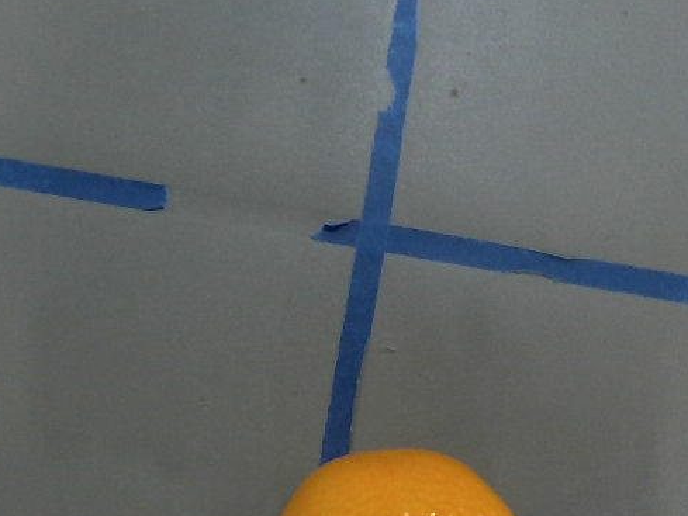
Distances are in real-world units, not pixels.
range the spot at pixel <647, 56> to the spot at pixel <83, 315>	223 mm.
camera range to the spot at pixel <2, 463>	206 mm.
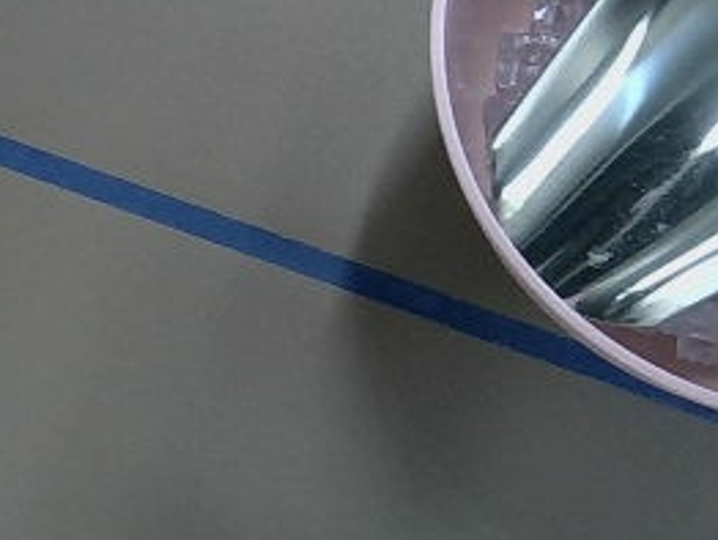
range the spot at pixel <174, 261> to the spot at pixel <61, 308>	40 mm.
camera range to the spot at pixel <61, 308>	416 mm.
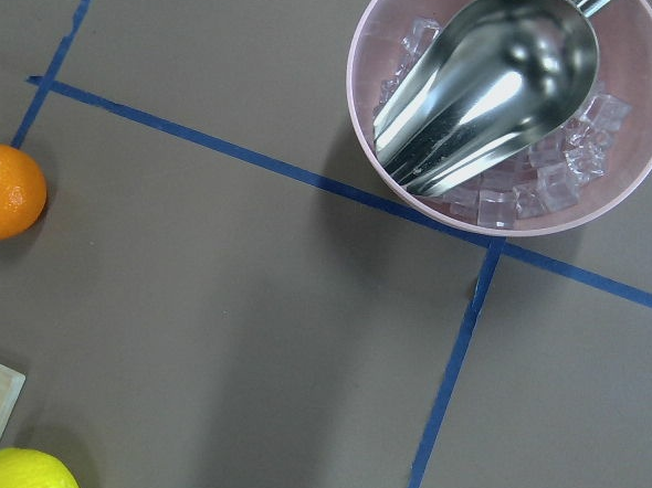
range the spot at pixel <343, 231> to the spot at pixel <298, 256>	40 mm.
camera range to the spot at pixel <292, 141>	418 mm.
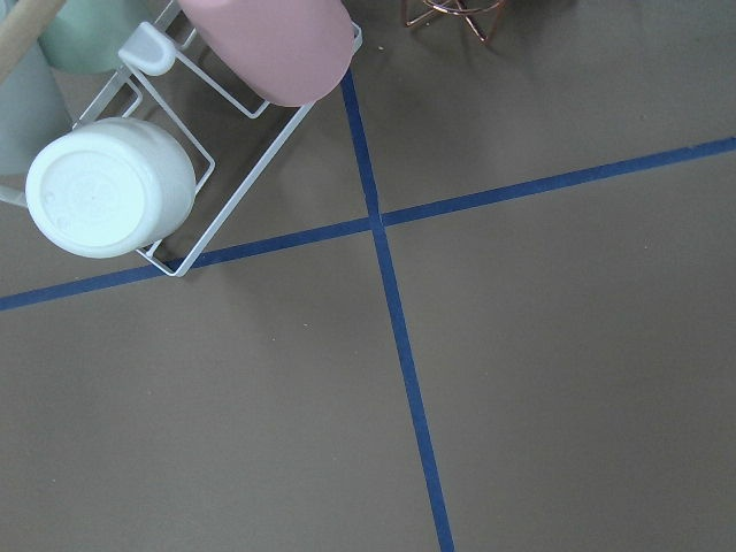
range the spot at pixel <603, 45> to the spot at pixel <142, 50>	321 mm.
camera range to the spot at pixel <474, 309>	388 mm.
